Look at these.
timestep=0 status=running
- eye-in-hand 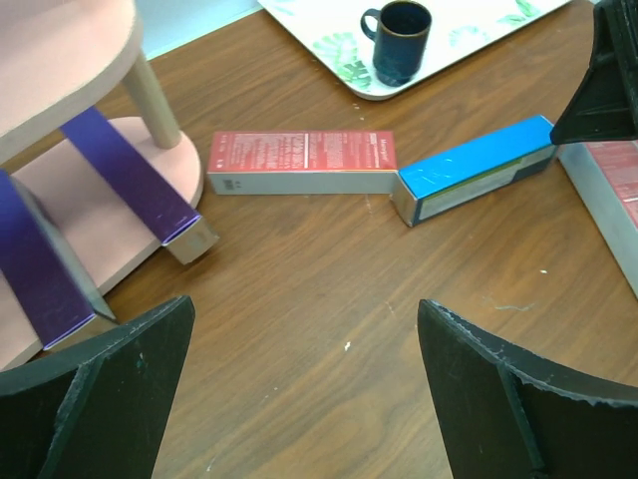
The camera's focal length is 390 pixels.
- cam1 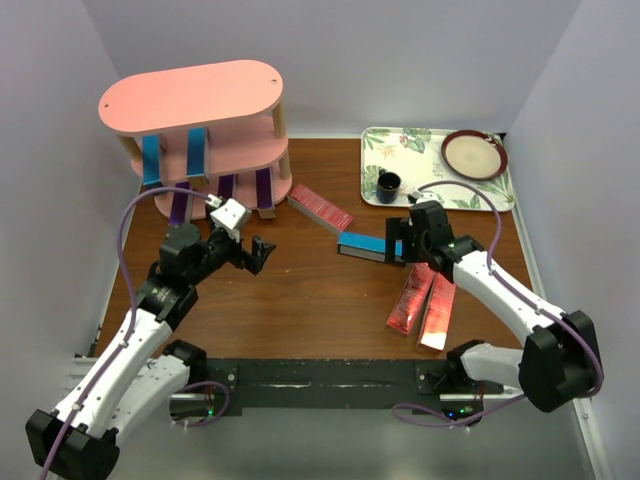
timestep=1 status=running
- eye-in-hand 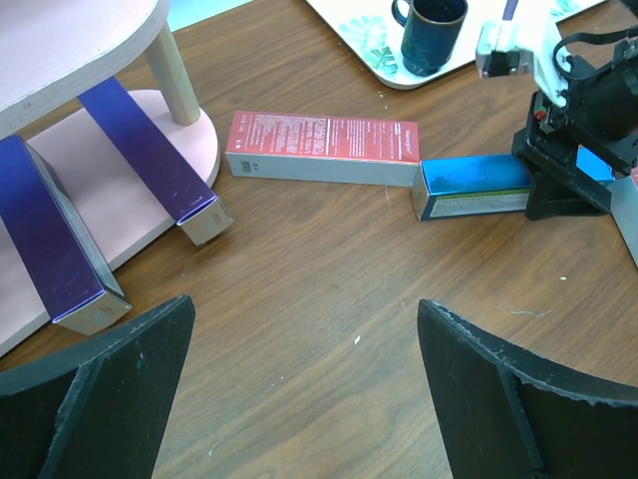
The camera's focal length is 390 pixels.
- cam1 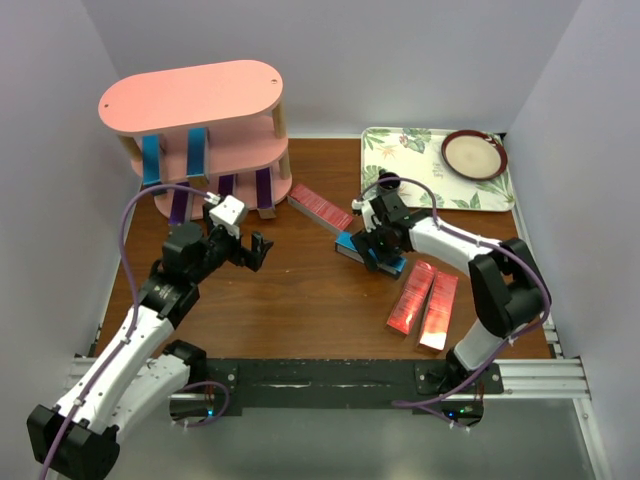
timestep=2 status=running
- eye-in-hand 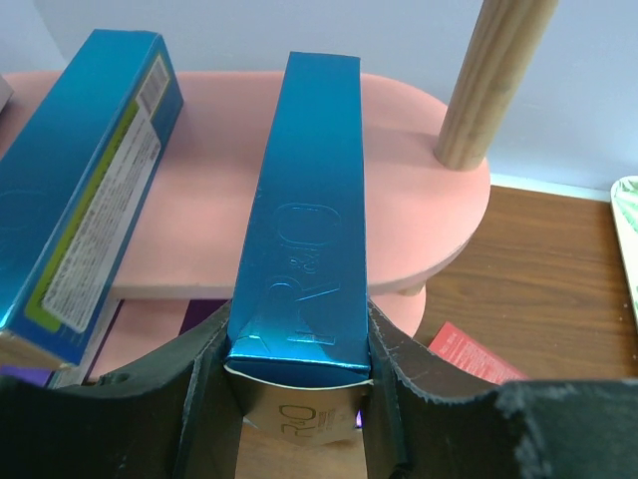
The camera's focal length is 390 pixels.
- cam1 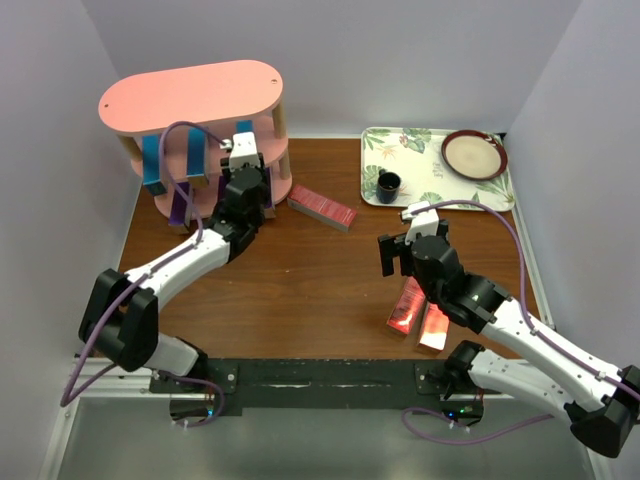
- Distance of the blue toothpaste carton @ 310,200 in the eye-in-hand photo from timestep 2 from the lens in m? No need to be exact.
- 0.15 m
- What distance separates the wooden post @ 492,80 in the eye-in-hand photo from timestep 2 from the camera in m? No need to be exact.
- 0.19 m
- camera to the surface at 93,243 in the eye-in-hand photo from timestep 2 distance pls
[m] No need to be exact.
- 0.17 m
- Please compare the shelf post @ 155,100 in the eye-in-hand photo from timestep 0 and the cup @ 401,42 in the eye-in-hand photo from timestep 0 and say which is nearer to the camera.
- the shelf post
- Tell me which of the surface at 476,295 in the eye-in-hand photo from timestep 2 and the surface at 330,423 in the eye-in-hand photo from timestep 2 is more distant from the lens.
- the surface at 476,295 in the eye-in-hand photo from timestep 2
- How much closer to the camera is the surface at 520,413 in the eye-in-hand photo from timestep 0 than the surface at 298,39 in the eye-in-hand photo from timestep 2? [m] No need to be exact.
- 0.36 m
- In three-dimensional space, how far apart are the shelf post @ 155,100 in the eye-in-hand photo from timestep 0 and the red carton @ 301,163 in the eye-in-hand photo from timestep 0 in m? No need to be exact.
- 0.15 m
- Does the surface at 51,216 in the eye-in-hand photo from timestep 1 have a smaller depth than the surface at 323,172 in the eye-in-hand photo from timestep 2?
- no
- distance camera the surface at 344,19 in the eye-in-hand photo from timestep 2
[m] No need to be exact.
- 0.40 m
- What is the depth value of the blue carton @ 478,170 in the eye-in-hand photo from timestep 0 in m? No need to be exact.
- 0.39 m
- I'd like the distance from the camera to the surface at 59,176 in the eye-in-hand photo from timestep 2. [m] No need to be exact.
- 0.16 m
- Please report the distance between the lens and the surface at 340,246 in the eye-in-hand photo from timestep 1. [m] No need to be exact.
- 0.39 m
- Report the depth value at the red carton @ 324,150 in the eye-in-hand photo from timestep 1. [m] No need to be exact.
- 0.39 m
